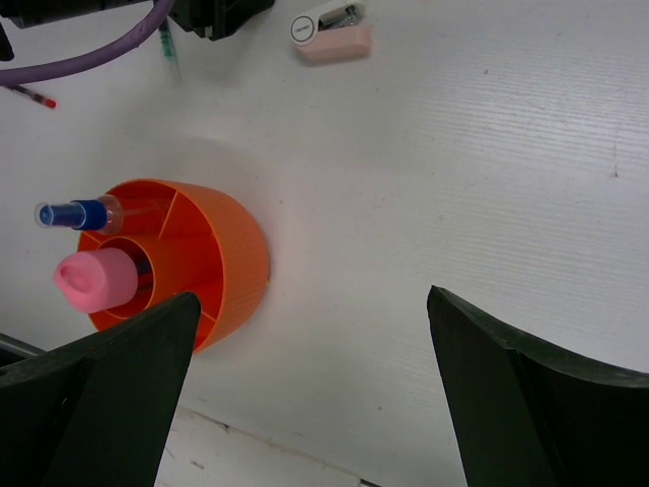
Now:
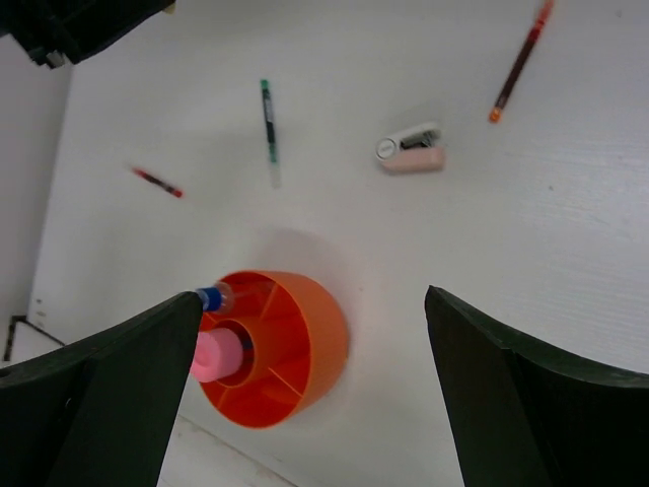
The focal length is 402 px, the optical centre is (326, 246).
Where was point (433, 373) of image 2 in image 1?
[364, 287]
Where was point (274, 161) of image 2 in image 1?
[169, 55]
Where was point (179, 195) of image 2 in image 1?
[53, 105]
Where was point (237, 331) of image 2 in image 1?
[131, 252]
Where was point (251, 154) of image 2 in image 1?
[140, 48]
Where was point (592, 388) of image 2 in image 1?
on the gripper
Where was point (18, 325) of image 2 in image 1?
out of view
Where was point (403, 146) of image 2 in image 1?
[321, 26]
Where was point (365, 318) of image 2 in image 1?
[287, 233]
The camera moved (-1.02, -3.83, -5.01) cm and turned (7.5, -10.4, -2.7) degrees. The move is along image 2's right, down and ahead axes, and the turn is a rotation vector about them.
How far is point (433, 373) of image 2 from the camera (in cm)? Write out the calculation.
Match in image 1: (364, 287)
Lens distortion: small
Corrected for the turn = (364, 287) rotated by (-7.5, 10.4, 2.7) degrees = (438, 347)
Disparity in y = 347 - 373 = -26 px
Pixels from centre = 347 - 246 = 101 px
Depth = (focal length × move down - pixels from centre × move ahead) / disparity = (402 × (-3.83) - 101 × (-5.01)) / (-26) = (-1539.66 - (-506.01)) / (-26) = -1033.65 / (-26) = 39.8 cm
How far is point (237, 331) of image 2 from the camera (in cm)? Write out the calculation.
Match in image 1: (131, 252)
Lens distortion: small
Corrected for the turn = (131, 252) rotated by (-7.5, 10.4, 2.7) degrees = (212, 296)
Disparity in y = 296 - 331 = -35 px
Pixels from centre = 296 - 246 = 50 px
Depth = (focal length × move down - pixels from centre × move ahead) / disparity = (402 × (-3.83) - 50 × (-5.01)) / (-35) = (-1539.66 - (-250.5)) / (-35) = -1289.16 / (-35) = 36.8 cm
